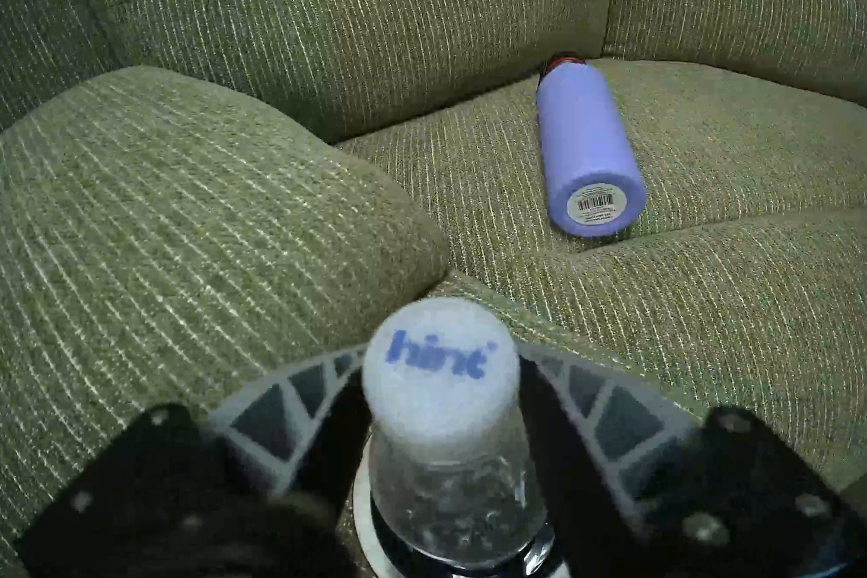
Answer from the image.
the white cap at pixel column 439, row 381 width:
4 centimetres
